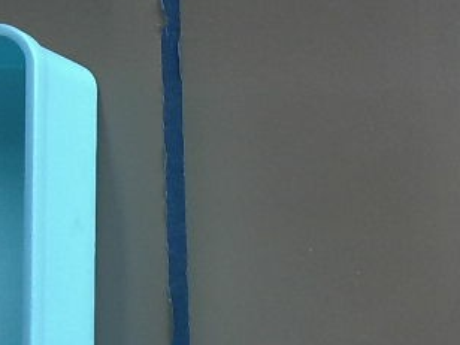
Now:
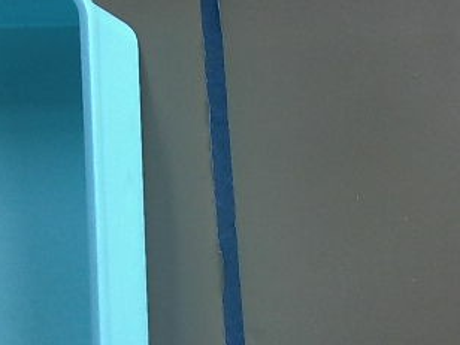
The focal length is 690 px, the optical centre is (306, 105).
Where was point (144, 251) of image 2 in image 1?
[92, 297]
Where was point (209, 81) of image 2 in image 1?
[167, 128]
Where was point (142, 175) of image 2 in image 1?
[95, 220]
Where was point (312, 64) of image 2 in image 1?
[270, 115]
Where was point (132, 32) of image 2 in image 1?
[91, 76]
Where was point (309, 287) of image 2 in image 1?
[259, 339]
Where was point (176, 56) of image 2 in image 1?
[135, 101]
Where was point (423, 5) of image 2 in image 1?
[380, 60]
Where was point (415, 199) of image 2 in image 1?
[368, 253]
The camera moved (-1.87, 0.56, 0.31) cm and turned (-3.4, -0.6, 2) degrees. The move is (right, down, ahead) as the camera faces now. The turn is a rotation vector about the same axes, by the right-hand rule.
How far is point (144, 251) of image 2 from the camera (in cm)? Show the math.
Same point in image 1: (92, 297)
Lens distortion: small
Corrected for the turn = (92, 297) rotated by (3.4, 0.6, -2) degrees = (109, 260)
Shift in x = 109 - 144 = -35 px
Pixels from centre = 109 - 306 = -197 px
Depth = (focal length * move right - pixels from centre * move ahead) / shift = (690 * (-1.87) - (-197) * 0.31) / (-35) = (-1290.3 - (-61.07)) / (-35) = -1229.23 / (-35) = 35.1 cm
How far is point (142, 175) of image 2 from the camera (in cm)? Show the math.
Same point in image 1: (95, 220)
Lens distortion: small
Corrected for the turn = (95, 220) rotated by (3.4, 0.6, -2) degrees = (108, 185)
Shift in x = 108 - 142 = -34 px
Pixels from centre = 108 - 306 = -198 px
Depth = (focal length * move right - pixels from centre * move ahead) / shift = (690 * (-1.87) - (-198) * 0.31) / (-34) = (-1290.3 - (-61.38)) / (-34) = -1228.92 / (-34) = 36.1 cm
